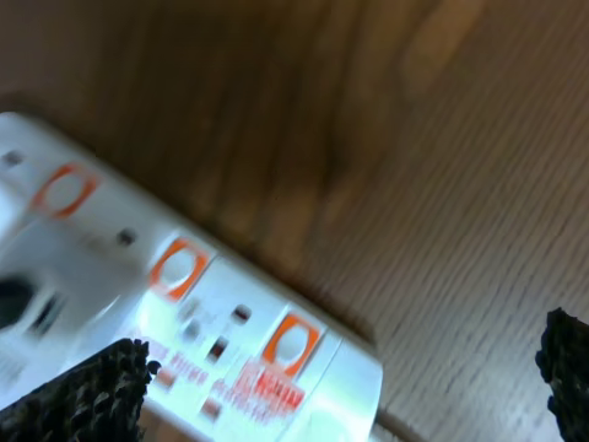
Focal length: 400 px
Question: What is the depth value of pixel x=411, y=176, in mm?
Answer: 177 mm

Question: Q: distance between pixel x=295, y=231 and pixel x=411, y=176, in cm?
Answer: 5.9 cm

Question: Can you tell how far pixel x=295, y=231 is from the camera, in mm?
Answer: 183 mm

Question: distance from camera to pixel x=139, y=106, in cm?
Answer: 18.8 cm

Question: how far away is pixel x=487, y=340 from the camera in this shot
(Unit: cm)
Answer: 17.8 cm

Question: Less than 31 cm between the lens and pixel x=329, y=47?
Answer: yes

